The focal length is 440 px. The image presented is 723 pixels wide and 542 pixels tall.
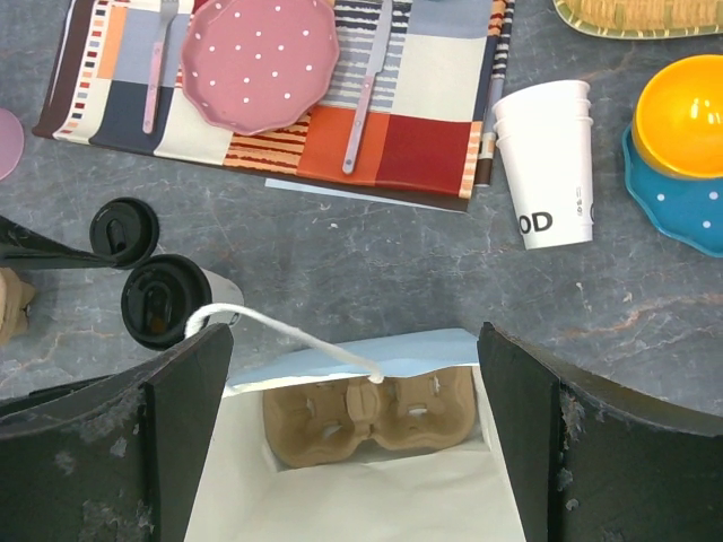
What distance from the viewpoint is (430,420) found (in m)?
0.44

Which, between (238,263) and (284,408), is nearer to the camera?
(284,408)

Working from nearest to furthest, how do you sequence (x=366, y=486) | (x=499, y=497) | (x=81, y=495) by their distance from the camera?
(x=81, y=495) → (x=499, y=497) → (x=366, y=486)

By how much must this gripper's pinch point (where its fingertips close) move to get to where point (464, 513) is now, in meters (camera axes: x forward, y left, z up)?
(0.166, -0.078, -0.153)

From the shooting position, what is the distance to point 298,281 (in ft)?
1.64

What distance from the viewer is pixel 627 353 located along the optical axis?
43.7cm

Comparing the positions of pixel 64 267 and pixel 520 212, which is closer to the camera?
pixel 64 267

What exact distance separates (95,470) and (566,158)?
0.41 metres

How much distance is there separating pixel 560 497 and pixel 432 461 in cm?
33.4

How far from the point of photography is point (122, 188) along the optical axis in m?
0.55

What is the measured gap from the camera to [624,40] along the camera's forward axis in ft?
1.53

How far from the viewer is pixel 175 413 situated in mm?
106

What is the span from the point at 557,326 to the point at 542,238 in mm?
102

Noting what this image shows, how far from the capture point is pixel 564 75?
47.4 centimetres

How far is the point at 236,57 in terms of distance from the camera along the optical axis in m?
0.53

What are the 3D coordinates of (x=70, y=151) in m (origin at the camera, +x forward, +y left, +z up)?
(0.568, 0.375, 0.156)

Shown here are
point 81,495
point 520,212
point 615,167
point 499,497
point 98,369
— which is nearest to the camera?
point 81,495

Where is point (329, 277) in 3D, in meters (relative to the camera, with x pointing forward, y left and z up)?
(0.496, 0.034, -0.006)

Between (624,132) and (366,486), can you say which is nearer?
(366,486)

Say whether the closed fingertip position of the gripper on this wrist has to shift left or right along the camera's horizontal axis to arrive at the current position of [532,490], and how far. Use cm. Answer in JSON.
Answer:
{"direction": "right", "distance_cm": 4.4}

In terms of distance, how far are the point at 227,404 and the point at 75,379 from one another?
0.967 feet

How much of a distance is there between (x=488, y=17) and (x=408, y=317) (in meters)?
0.34

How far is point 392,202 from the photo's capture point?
491mm

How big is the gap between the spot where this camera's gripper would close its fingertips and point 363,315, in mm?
338

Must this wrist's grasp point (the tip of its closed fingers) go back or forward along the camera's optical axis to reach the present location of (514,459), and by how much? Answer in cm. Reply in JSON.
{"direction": "back", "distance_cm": 3.2}

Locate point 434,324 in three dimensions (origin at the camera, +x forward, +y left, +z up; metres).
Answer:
(0.471, -0.080, -0.056)

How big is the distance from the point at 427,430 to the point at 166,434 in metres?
0.36
